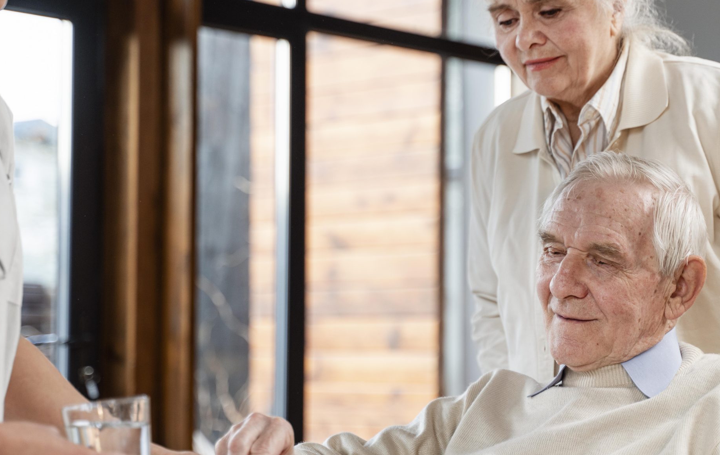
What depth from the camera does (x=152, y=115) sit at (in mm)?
3414

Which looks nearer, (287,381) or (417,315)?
(287,381)

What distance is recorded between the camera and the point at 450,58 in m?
4.43

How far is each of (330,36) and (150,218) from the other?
3.90 ft

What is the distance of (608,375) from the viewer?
158cm

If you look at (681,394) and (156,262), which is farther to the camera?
(156,262)

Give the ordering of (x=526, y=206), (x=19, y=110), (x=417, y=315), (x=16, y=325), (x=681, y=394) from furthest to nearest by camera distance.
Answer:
(x=417, y=315) → (x=19, y=110) → (x=526, y=206) → (x=681, y=394) → (x=16, y=325)

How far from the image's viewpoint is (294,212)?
149 inches

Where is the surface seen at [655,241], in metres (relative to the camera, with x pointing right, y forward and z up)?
(0.48, 1.56, -0.02)

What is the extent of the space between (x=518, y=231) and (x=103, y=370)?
186 centimetres

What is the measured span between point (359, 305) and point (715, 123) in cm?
265

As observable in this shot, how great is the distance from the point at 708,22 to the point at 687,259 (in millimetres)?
2876

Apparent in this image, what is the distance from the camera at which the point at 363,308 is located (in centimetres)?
433

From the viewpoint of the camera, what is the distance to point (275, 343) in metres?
3.82

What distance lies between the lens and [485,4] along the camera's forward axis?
2.01m

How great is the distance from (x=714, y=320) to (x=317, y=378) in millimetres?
2563

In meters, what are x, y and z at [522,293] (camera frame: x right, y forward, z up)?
(0.34, 2.01, -0.14)

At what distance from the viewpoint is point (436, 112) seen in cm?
457

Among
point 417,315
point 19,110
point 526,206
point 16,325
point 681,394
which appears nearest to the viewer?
point 16,325

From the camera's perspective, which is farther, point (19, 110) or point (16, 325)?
point (19, 110)

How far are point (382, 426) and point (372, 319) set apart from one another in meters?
0.50

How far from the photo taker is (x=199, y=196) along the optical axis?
3686 mm

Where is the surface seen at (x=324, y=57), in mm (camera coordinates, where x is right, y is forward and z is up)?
(-150, 4210, 731)
